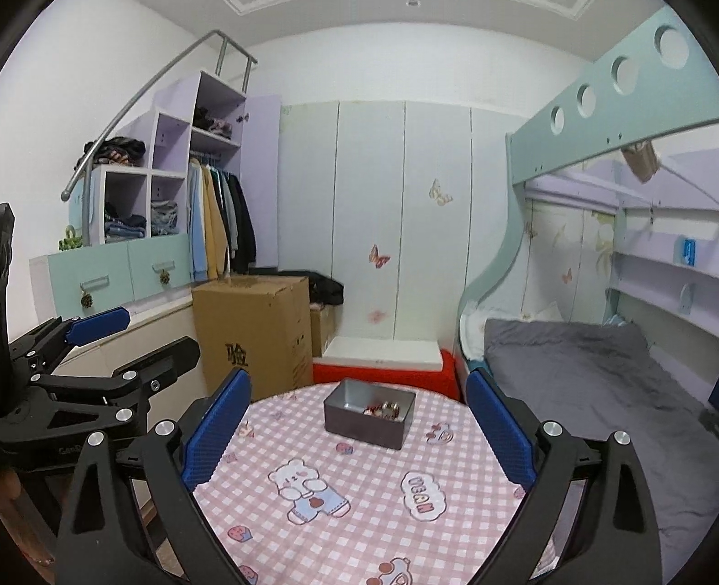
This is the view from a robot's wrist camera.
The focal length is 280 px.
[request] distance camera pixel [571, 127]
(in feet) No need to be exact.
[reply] The camera sees pixel [571, 127] at a depth of 2 ft.
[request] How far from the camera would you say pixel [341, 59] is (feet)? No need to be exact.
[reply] Seen from the camera, pixel [341, 59] lies at a depth of 4 ft.
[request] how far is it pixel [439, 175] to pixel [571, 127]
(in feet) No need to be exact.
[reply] The real-world distance between pixel [439, 175] and pixel [571, 127] is approximately 3 ft.
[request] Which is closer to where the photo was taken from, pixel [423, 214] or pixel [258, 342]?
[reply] Between pixel [258, 342] and pixel [423, 214], the nearer to the camera turns out to be pixel [258, 342].
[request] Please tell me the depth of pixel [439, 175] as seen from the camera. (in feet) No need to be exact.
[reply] Looking through the camera, pixel [439, 175] is about 5 ft away.
